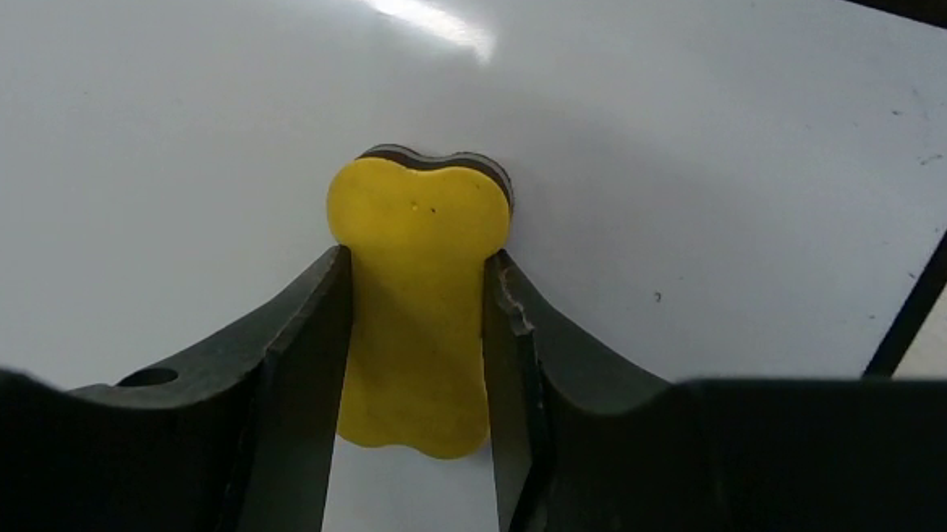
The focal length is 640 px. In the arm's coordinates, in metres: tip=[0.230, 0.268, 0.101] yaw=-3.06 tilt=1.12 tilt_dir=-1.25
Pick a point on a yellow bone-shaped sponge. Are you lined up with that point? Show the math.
Yellow bone-shaped sponge: pixel (418, 219)
Spot straight below the gripper: (418, 262)
Offset right in the picture ≈ 0.008 m
Offset up in the picture ≈ 0.008 m
Picture right, in the arm's axes = (cos(yaw), sin(yaw)) = (cos(-3.06), sin(-3.06)) = (-0.997, -0.082)
Picture up, in the arm's axes = (-sin(yaw), cos(yaw)) = (0.082, -0.997)
Move = offset right × picture right + offset up × picture up = 0.008 × (-0.997, -0.082) + 0.008 × (0.082, -0.997) = (-0.007, -0.009) m
Target = tip + move = (0.230, 0.268) + (-0.007, -0.009) = (0.223, 0.259) m
Distance to move = √((-0.007)² + (-0.009)²) = 0.011 m
Lined up (within 0.02 m)? 0.011 < 0.02, so yes
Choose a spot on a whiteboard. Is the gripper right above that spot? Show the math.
Whiteboard: pixel (188, 12)
Spot straight below the gripper: (418, 262)
Offset right in the picture ≈ -0.058 m
Offset up in the picture ≈ 0.065 m
Picture right, in the arm's axes = (cos(yaw), sin(yaw)) = (cos(-3.06), sin(-3.06)) = (-0.997, -0.082)
Picture up, in the arm's axes = (-sin(yaw), cos(yaw)) = (0.082, -0.997)
Move = offset right × picture right + offset up × picture up = -0.058 × (-0.997, -0.082) + 0.065 × (0.082, -0.997) = (0.063, -0.060) m
Target = tip + move = (0.230, 0.268) + (0.063, -0.060) = (0.293, 0.208) m
Distance to move = √(0.063² + (-0.060)²) = 0.087 m
Lined up (within 0.02 m)? 0.087 ≥ 0.02, so no
